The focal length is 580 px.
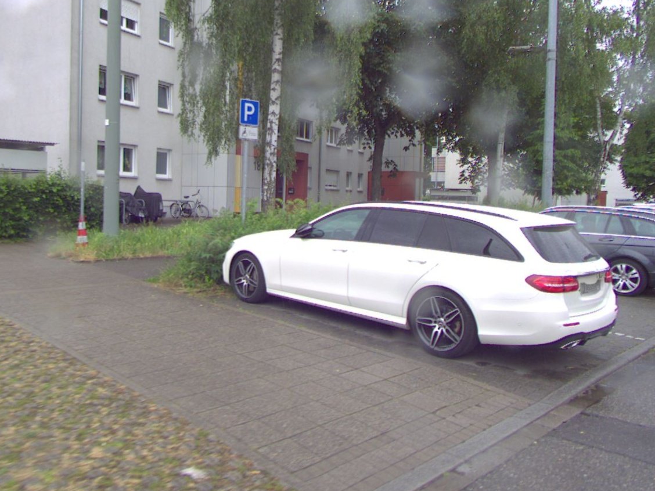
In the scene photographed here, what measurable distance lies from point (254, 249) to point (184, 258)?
1533mm

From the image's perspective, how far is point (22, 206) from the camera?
12691 mm

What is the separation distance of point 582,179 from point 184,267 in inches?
2060

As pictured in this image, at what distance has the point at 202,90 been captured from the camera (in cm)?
1300

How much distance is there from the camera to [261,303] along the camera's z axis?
7.74 metres

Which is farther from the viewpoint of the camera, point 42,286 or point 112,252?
point 112,252

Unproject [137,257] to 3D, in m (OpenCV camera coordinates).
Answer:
(-3.70, 0.24, 10.84)

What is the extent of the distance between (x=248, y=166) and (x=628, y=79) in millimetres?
19287

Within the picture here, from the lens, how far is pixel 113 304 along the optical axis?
685 centimetres

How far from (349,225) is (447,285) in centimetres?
147

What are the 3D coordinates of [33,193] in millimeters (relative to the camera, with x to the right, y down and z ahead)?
(-7093, -1182, 13023)

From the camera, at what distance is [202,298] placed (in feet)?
25.1

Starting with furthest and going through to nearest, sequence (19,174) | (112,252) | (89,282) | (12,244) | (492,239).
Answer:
(19,174) > (12,244) > (112,252) > (89,282) > (492,239)

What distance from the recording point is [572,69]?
21.7m

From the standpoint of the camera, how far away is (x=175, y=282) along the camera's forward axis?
8.46 meters

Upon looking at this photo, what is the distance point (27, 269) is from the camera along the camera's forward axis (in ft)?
29.2

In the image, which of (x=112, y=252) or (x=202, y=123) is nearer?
(x=112, y=252)

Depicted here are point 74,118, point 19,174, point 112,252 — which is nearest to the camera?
point 112,252

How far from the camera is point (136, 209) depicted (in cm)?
1902

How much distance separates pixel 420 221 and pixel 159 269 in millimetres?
4371

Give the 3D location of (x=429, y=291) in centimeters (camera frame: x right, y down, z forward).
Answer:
(100, 44, 608)

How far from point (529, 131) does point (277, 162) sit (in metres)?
22.3

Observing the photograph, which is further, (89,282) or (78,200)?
(78,200)
